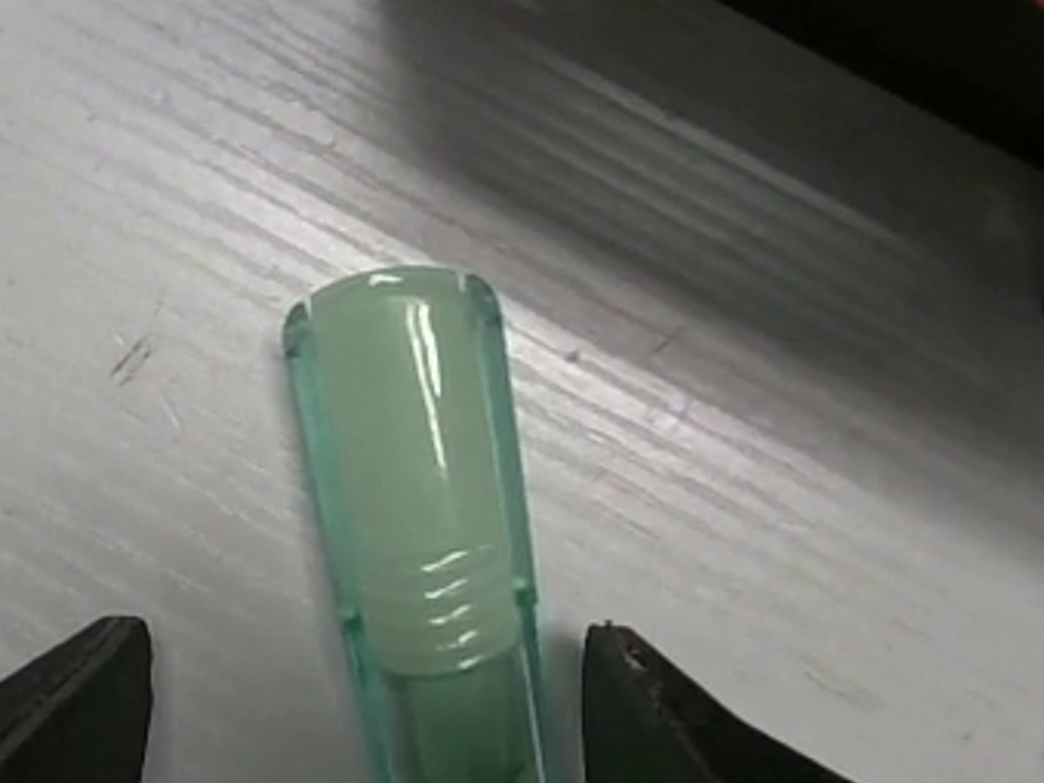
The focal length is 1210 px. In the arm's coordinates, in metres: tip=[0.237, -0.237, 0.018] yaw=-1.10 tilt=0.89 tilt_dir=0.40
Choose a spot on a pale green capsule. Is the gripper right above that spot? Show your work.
Pale green capsule: pixel (395, 349)
Going straight down, the gripper lands at: (358, 644)
Gap right in the picture ≈ 0.005 m
Gap up in the picture ≈ 0.036 m
Picture right, in the arm's axes = (cos(yaw), sin(yaw)) = (cos(-1.10), sin(-1.10)) = (0.454, -0.891)
Picture up, in the arm's axes = (-sin(yaw), cos(yaw)) = (0.891, 0.454)
Move = gap right × picture right + gap up × picture up = 0.005 × (0.454, -0.891) + 0.036 × (0.891, 0.454) = (0.034, 0.012) m
Target = tip + move = (0.237, -0.237) + (0.034, 0.012) = (0.271, -0.225) m
Length of the move = √(0.034² + 0.012²) = 0.036 m
Lined up (within 0.02 m)? 0.036 ≥ 0.02, so no
